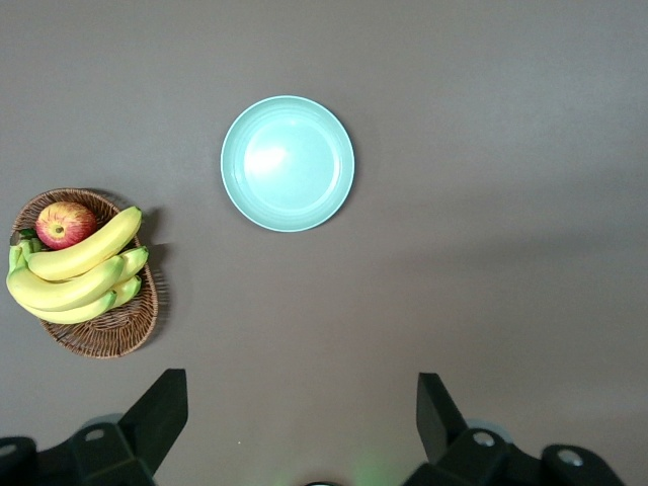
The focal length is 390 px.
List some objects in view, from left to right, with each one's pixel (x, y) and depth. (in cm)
- yellow banana: [26, 288], 55.1 cm
- red apple: [61, 225], 55.6 cm
- yellow banana: [78, 259], 54.7 cm
- yellow banana: [84, 313], 56.7 cm
- brown wicker basket: [117, 332], 65.0 cm
- yellow banana: [126, 290], 59.3 cm
- yellow banana: [135, 259], 57.6 cm
- light blue plate: [288, 163], 59.7 cm

